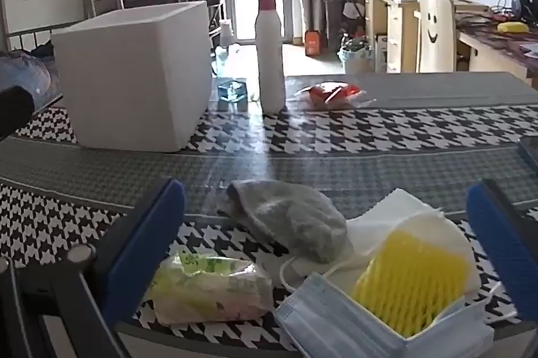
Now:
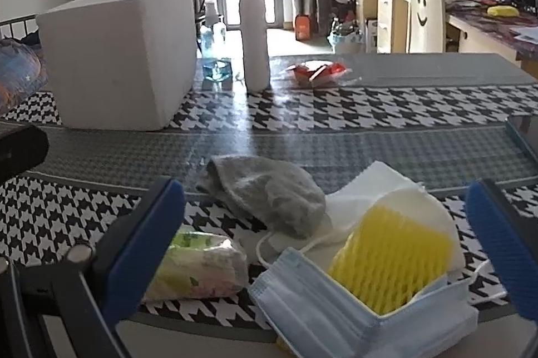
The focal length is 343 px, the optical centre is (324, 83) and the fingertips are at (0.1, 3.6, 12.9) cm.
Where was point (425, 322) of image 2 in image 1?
[446, 342]
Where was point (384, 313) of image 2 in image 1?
[407, 335]
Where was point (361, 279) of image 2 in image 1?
[383, 302]
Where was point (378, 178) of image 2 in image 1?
[397, 204]
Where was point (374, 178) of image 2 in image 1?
[394, 204]
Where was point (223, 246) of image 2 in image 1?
[248, 271]
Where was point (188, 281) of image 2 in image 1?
[214, 305]
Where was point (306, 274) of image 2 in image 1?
[331, 299]
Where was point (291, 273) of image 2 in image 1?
[316, 297]
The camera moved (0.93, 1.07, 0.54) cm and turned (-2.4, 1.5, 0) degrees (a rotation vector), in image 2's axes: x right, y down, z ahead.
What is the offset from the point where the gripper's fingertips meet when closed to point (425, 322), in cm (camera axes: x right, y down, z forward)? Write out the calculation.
Match in image 1: (446, 342)
Lens distortion: too large to triangulate
Depth: about 12.7 cm
Right of the camera: about 4.8 cm
Down from the camera: about 11.3 cm
From the fingertips = (right, down, depth) - fingertips = (4.8, 11.3, 12.7) - (0.1, 3.6, 12.9) = (4.7, 7.7, -0.2) cm
Between the fingers? no
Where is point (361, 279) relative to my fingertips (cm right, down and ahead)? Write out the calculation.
Match in image 1: (383, 302)
Lens distortion: too large to triangulate
Depth: about 17.3 cm
Right of the camera: about 2.1 cm
Down from the camera: about 11.3 cm
From the fingertips = (right, down, depth) - fingertips = (2.1, 11.3, 17.3) - (0.1, 3.6, 12.9) = (2.0, 7.7, 4.4) cm
Between the fingers? no
